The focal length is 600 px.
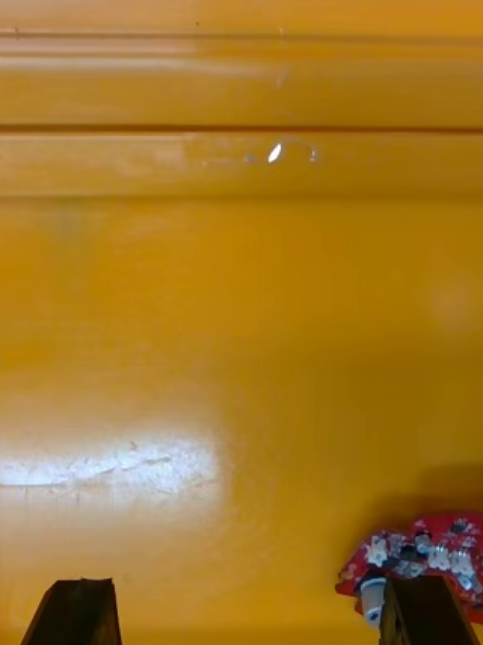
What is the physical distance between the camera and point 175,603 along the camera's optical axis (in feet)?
0.94

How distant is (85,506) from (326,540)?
0.358 feet

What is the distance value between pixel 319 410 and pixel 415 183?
123mm

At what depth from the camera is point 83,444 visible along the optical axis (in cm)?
24.7

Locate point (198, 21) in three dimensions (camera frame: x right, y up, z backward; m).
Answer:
(-0.013, 0.093, -0.182)

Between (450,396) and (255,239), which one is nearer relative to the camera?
(255,239)

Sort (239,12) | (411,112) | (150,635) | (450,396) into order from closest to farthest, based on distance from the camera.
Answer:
(411,112)
(239,12)
(450,396)
(150,635)

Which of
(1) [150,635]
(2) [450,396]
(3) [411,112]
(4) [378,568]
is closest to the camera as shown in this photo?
(3) [411,112]

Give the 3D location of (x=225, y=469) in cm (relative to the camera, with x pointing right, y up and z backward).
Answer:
(-0.7, -6.2, -25.3)

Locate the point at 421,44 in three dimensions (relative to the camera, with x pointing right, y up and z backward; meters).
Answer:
(0.057, 0.088, -0.185)

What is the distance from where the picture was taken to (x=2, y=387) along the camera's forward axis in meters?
0.23

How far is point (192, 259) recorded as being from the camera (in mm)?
214

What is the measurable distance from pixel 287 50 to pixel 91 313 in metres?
0.11

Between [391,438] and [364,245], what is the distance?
86mm

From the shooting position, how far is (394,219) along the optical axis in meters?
0.21

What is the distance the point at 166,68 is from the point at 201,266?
9.3 centimetres

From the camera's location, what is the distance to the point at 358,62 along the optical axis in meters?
0.13

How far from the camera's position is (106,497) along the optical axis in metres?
0.26

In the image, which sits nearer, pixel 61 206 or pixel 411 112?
pixel 411 112

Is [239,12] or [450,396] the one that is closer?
[239,12]

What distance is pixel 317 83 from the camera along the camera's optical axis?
0.13m

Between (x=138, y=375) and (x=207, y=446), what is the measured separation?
1.70 inches

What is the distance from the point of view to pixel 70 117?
134 millimetres
